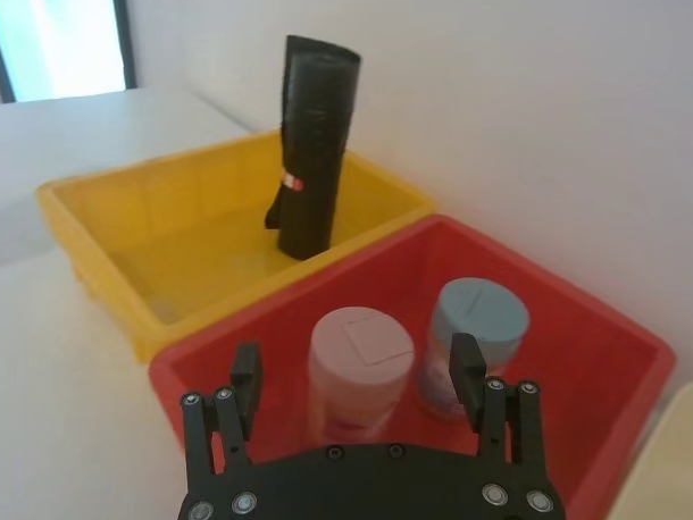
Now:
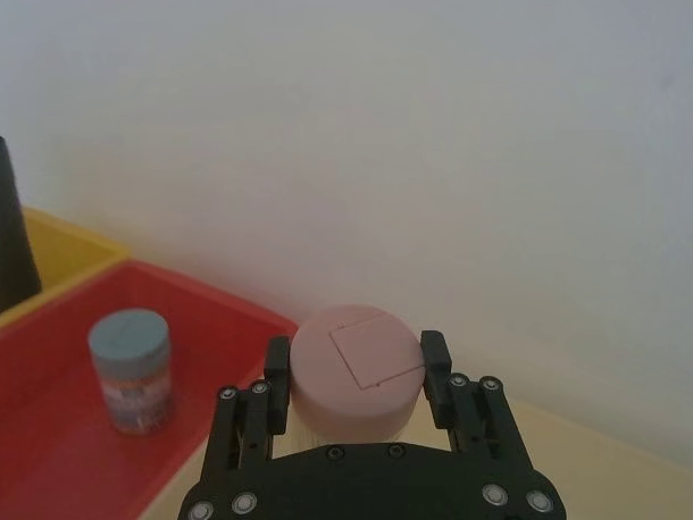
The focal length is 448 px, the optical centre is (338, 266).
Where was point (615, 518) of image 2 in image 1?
out of view
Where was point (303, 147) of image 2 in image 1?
out of view
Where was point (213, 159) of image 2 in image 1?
[585, 112]
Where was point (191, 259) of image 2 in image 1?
[492, 226]
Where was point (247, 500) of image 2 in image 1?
on the gripper
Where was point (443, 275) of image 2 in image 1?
out of view
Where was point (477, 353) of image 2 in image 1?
out of view
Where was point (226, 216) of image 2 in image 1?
[571, 185]
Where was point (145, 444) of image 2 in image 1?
[449, 433]
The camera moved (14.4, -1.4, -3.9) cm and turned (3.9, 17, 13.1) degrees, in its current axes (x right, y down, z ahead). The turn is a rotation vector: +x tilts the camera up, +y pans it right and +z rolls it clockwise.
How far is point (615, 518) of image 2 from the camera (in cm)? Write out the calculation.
Match in image 1: out of view, so can't triangulate
Estimated depth: about 27.8 cm
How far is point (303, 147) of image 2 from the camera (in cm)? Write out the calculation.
Match in image 1: out of view, so can't triangulate
Estimated depth: about 31.3 cm
